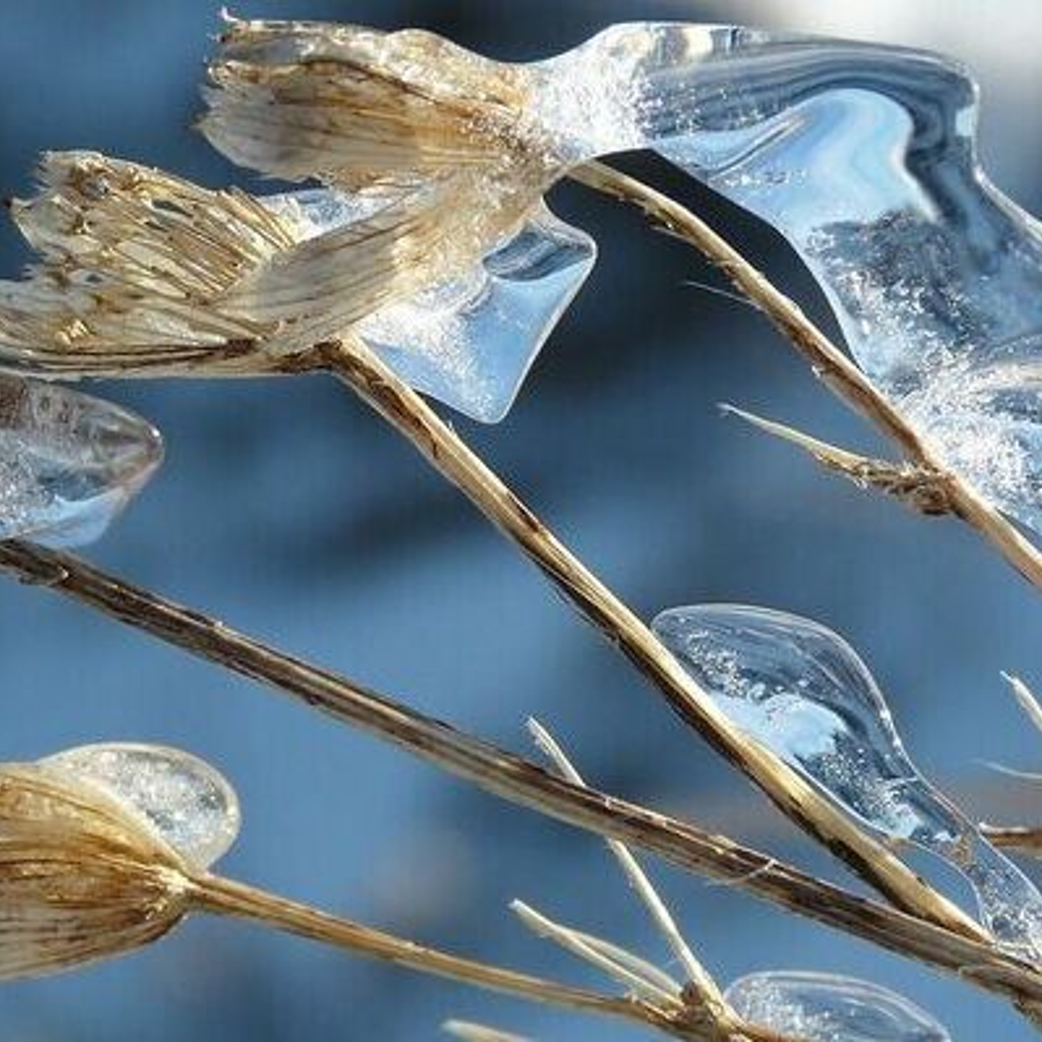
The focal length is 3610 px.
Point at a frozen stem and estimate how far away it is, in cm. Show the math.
Location: (635, 641)
Edges: (338, 348), (980, 933)
Span in pixels = √((980 - 338)² + (933 - 348)²) = 869 px
True span ≈ 3.0 cm
Distance from the camera = focal length · true span / span in pixels = 3610 · 3.0 / 869 = 12.5 cm
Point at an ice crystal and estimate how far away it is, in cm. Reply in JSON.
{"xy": [847, 745], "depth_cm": 12.5}
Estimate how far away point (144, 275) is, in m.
0.113
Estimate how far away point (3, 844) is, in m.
0.121
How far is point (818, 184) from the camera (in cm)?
11.5
